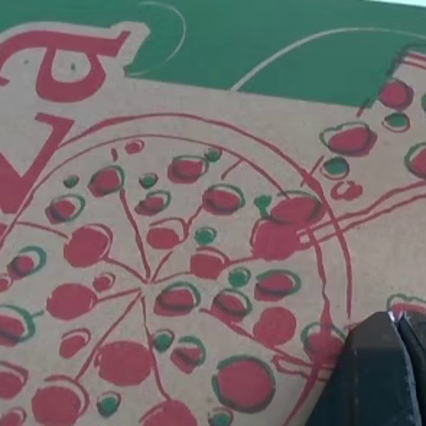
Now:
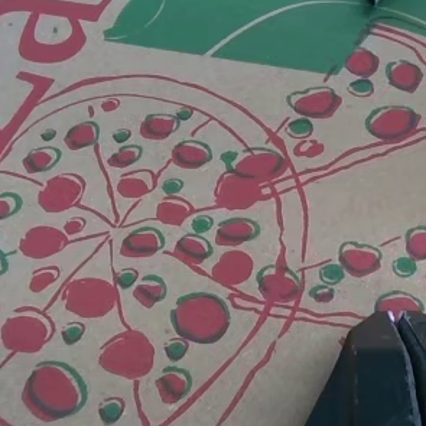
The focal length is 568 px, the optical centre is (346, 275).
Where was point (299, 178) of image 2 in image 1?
[339, 224]
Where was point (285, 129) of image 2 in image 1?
[320, 169]
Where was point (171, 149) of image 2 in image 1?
[201, 194]
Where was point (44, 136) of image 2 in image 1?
[66, 183]
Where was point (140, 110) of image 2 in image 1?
[166, 152]
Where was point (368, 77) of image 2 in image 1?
[404, 110]
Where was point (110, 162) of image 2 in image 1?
[137, 210]
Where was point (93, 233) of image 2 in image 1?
[123, 290]
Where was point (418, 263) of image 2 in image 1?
out of view
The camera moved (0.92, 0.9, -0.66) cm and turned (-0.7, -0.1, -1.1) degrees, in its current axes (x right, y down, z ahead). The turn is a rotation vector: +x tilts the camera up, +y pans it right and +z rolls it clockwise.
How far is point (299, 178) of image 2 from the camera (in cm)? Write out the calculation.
In image 1: (339, 224)
Lens distortion: small
Corrected for the turn = (339, 224) rotated by (0.7, 0.1, 1.1) degrees = (341, 217)
Disparity in x = 341 - 299 = 42 px
Pixels from centre = 341 - 346 = -5 px
Depth = (focal length · move right - pixels from centre · move ahead) / disparity = (568 · 0.92 - (-5) · (-0.66)) / 42 = (522.56 - 3.3) / 42 = 519.26 / 42 = 12.4 cm
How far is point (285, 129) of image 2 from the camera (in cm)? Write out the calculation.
In image 1: (320, 169)
Lens distortion: small
Corrected for the turn = (320, 169) rotated by (0.7, 0.1, 1.1) degrees = (323, 161)
Disparity in x = 323 - 285 = 38 px
Pixels from centre = 323 - 346 = -23 px
Depth = (focal length · move right - pixels from centre · move ahead) / disparity = (568 · 0.92 - (-23) · (-0.66)) / 38 = (522.56 - 15.18) / 38 = 507.38 / 38 = 13.4 cm
